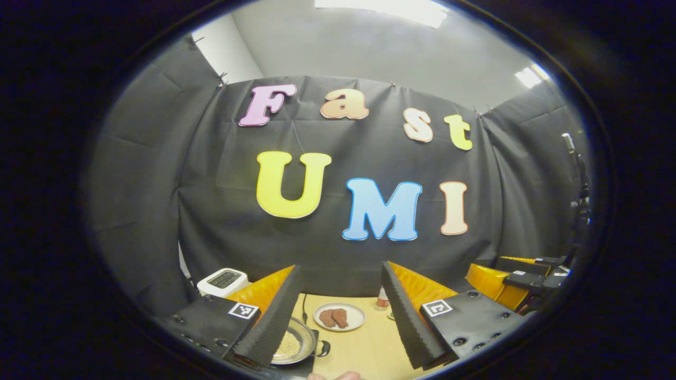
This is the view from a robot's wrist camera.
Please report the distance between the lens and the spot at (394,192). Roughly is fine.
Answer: 75 centimeters
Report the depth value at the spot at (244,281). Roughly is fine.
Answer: 52 centimeters
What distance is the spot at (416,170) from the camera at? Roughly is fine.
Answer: 76 centimeters
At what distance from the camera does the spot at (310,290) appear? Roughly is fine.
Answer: 72 centimeters
